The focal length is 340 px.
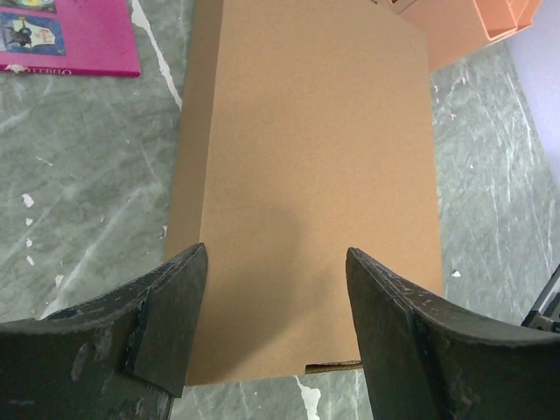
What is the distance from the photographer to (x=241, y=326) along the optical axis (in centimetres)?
16.2

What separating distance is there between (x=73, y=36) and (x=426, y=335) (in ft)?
0.75

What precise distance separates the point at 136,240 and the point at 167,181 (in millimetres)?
41

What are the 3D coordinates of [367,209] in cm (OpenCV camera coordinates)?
(5.6, -0.2, 21.5)

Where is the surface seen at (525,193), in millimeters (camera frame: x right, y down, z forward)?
(368, -28, 505)

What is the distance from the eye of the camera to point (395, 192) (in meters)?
0.23

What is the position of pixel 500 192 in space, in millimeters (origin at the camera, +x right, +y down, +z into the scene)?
(301, -26, 461)

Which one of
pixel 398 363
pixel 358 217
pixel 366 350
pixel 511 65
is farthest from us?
pixel 511 65

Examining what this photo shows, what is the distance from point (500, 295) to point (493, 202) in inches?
4.65

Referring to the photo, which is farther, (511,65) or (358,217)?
(511,65)

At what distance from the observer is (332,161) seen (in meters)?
0.21

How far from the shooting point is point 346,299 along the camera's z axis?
0.642ft

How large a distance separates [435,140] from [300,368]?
320mm

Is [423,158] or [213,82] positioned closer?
[213,82]

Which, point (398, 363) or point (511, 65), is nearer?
point (398, 363)

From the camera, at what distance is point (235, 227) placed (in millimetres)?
169

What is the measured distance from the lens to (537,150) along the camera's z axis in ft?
1.85

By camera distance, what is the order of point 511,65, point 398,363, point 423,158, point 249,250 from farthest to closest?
point 511,65 > point 423,158 > point 249,250 > point 398,363

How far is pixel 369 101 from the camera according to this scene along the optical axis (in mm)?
232

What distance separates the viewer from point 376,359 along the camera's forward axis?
11.1cm

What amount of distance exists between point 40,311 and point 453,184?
1.327ft

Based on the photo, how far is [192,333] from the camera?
0.13m

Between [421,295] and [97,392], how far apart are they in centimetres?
8.4
